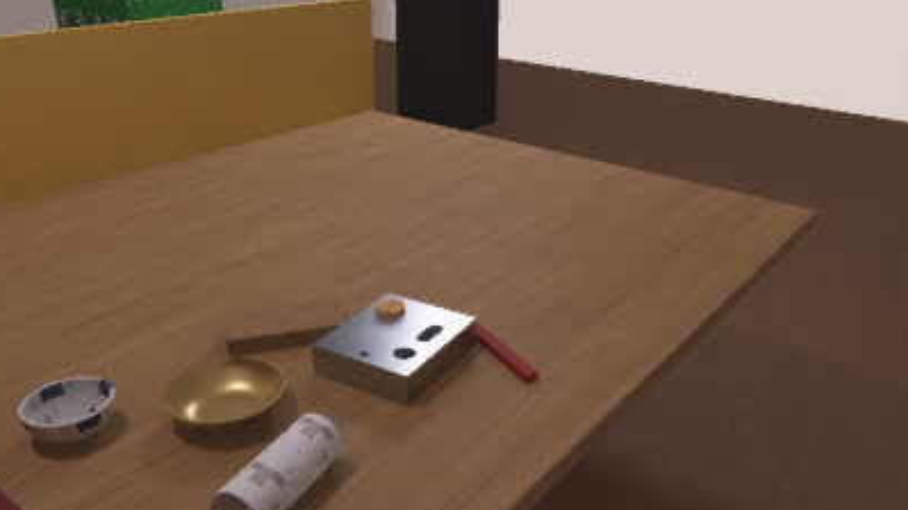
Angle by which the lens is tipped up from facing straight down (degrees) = 66 degrees
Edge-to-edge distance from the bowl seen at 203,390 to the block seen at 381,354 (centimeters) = 5 cm
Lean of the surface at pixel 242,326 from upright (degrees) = 89 degrees
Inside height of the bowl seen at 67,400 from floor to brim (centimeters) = 3 cm
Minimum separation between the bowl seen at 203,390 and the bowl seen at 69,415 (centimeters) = 5 cm
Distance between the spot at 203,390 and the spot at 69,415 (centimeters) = 14 cm
